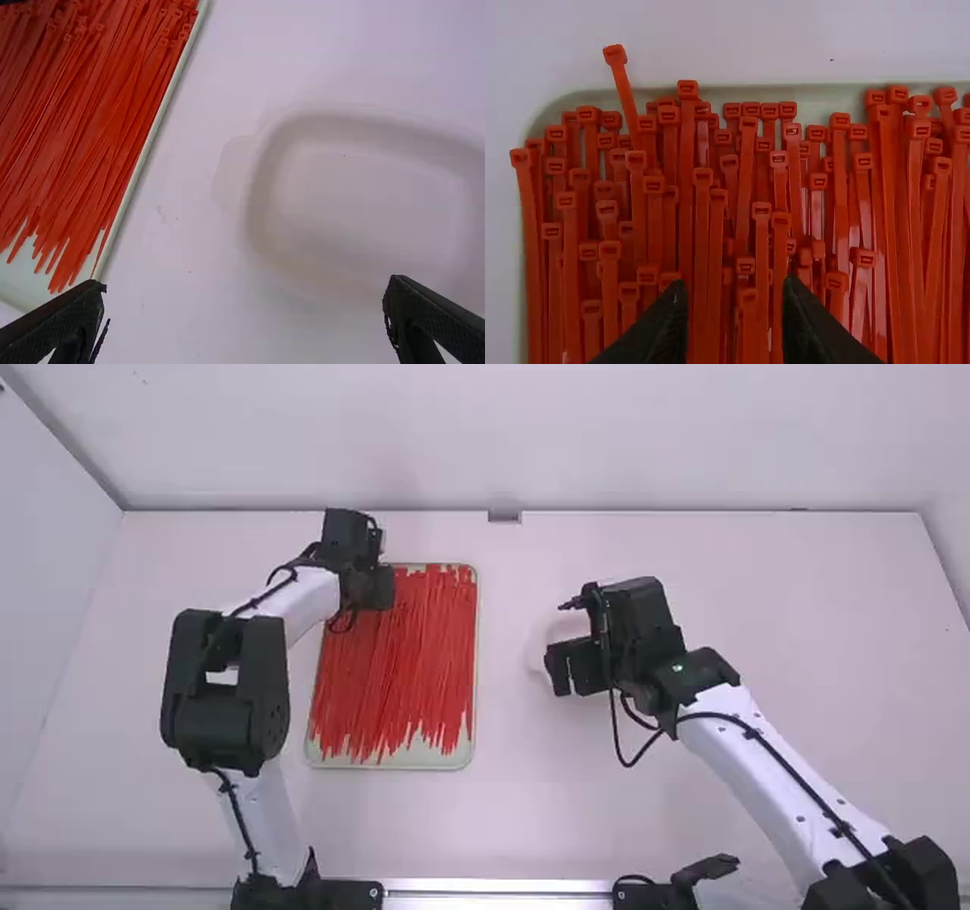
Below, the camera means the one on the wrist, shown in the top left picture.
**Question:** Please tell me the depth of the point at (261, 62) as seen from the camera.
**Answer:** I'd estimate 28.9 centimetres.

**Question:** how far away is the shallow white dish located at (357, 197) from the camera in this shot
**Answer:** Approximately 24.9 centimetres.

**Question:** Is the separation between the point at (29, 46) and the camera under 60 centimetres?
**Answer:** Yep

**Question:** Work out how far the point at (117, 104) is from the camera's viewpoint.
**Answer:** Roughly 29.5 centimetres.

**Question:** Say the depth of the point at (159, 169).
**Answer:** I'd estimate 28.4 centimetres.

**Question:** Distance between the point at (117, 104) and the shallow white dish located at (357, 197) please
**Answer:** Somewhere around 24.4 centimetres.

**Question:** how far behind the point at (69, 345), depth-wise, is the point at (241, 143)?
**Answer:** by 19.5 centimetres

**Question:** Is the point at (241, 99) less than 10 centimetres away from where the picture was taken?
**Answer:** Nope

